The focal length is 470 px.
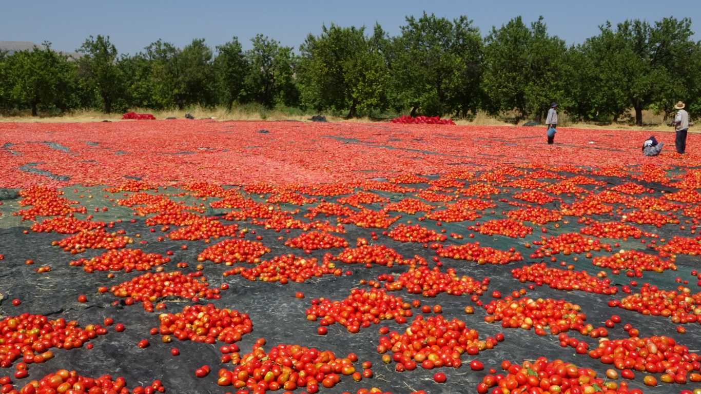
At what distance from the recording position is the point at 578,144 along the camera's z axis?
2492cm

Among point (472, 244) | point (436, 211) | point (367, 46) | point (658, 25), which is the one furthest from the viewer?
point (367, 46)

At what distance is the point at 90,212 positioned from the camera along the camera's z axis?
1010 centimetres

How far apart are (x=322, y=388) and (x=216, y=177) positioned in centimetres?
1093

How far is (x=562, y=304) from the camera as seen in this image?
19.1ft

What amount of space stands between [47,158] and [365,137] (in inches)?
655

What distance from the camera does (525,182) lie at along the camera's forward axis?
13.6 meters

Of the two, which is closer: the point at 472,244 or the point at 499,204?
the point at 472,244

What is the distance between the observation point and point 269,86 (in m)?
59.3

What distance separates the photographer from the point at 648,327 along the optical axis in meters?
5.51

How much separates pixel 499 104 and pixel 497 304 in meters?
46.6

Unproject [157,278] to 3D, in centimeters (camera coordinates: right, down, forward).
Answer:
(-262, 111, 642)

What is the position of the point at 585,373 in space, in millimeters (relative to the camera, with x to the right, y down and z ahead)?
(2127, 1598, 4277)

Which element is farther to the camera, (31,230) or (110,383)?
(31,230)

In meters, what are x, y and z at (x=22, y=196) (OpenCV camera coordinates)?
(-7.73, -0.01, 11.15)

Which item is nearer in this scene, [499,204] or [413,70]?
[499,204]

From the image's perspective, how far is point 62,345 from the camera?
4891 mm

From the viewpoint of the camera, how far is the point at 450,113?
176 ft

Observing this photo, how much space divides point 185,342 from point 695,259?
25.7 feet

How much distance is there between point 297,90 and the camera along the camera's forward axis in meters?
60.1

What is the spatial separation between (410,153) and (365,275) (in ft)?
48.0

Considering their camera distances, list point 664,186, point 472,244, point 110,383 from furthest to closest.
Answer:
point 664,186
point 472,244
point 110,383

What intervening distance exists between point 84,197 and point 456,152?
50.1 ft
